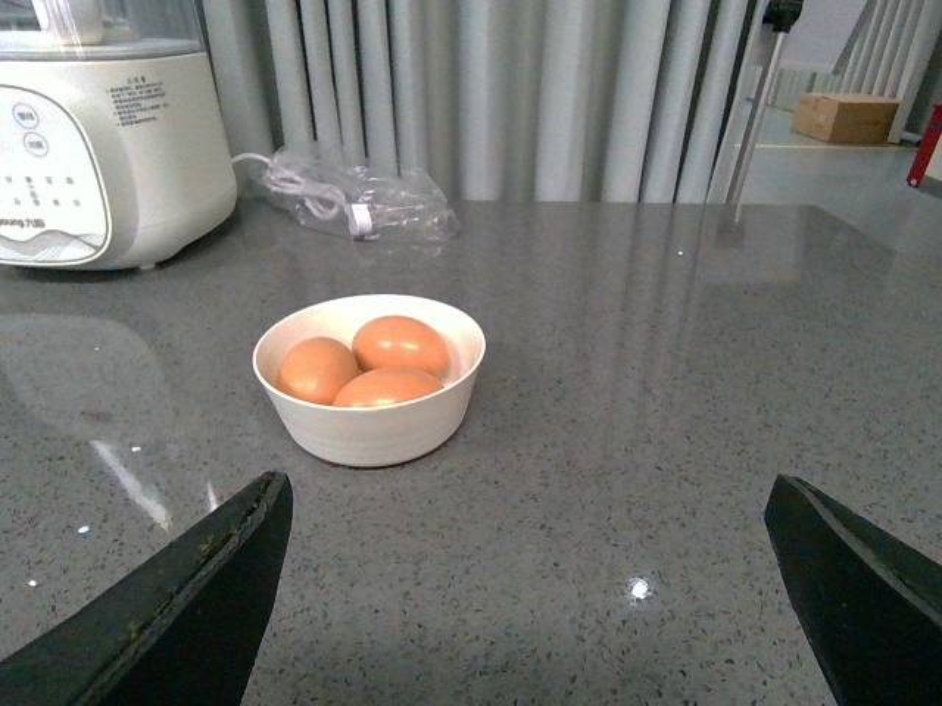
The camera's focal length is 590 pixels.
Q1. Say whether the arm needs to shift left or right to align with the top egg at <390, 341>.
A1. Left

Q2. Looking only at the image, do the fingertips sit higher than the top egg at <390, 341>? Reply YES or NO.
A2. NO

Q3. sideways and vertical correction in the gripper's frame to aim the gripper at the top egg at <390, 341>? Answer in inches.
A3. Left 2 in; down 3 in

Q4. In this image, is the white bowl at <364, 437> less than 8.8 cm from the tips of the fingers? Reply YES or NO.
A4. NO

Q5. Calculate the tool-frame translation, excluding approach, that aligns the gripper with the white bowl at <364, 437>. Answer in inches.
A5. Left 2 in; down 4 in

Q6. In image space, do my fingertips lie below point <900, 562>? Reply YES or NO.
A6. NO

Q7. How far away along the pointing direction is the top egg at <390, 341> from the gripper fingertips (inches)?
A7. ~8 in

